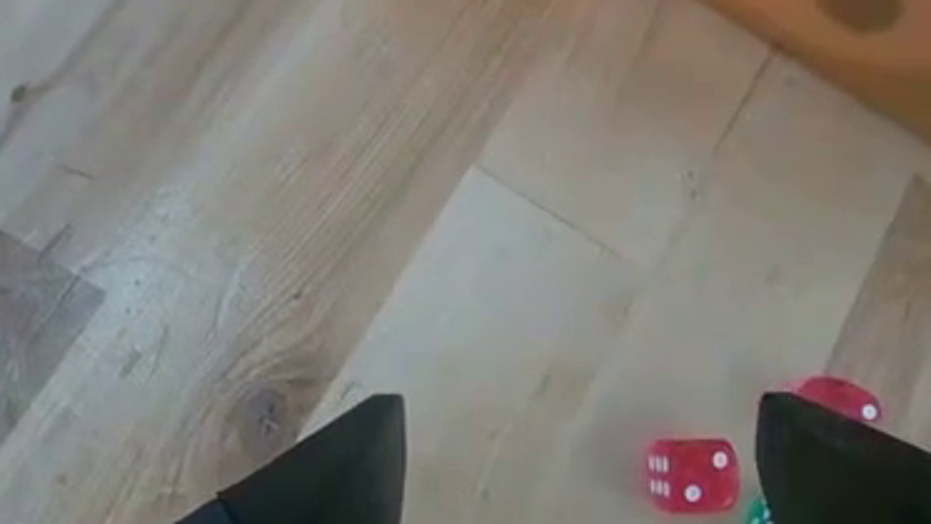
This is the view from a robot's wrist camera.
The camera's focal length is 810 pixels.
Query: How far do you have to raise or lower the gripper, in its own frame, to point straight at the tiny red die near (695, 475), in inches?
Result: 1.2 inches down
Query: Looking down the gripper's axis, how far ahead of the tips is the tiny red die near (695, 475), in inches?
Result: roughly 1.4 inches
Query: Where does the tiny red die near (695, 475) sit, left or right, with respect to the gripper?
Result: right
